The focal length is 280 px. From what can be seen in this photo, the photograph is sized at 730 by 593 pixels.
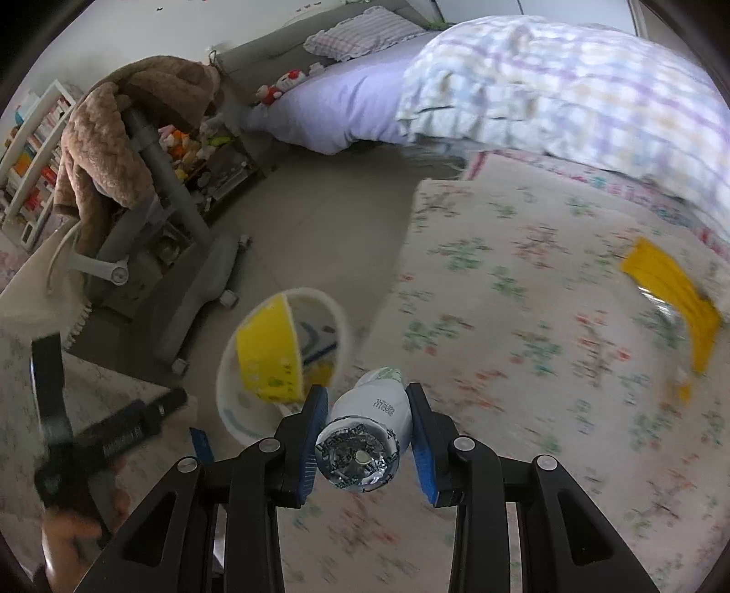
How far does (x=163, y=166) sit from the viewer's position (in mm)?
652

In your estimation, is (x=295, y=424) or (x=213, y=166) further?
(x=213, y=166)

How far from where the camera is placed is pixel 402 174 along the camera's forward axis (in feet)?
2.885

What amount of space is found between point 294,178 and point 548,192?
125.3 centimetres

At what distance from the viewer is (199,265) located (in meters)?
0.919

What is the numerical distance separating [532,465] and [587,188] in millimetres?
308

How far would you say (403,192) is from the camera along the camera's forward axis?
32.43 inches

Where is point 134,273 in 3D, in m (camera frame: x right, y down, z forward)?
(-1.302, -0.270, 1.159)

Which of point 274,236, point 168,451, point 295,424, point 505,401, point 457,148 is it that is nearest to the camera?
point 295,424

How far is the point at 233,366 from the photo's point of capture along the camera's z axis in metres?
0.326

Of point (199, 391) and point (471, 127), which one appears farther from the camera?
point (199, 391)

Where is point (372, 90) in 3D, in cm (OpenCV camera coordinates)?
(1.2, -54.8, 50.0)

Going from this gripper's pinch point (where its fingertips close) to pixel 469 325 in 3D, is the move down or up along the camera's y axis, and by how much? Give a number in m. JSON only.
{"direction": "up", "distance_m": 0.033}

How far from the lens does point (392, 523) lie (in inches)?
6.24

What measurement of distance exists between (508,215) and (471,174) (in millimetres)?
83

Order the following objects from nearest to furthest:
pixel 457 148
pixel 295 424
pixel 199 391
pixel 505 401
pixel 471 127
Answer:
pixel 295 424, pixel 505 401, pixel 471 127, pixel 457 148, pixel 199 391

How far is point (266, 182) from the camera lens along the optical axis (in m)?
1.348

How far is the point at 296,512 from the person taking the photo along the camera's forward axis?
0.182 meters

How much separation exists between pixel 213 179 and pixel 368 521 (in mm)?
1740

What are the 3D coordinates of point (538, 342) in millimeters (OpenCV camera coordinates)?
(127, 16, 180)

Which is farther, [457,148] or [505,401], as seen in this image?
[457,148]

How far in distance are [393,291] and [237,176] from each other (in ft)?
4.973

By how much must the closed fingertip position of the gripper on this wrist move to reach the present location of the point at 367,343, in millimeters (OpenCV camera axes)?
(-1, -18, 107)

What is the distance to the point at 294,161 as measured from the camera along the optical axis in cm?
134.9

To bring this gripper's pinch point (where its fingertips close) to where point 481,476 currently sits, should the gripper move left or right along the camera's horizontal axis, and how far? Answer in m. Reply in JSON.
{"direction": "right", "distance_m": 0.028}

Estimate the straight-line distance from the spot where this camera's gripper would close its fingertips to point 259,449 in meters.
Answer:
0.067

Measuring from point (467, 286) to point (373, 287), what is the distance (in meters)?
0.468
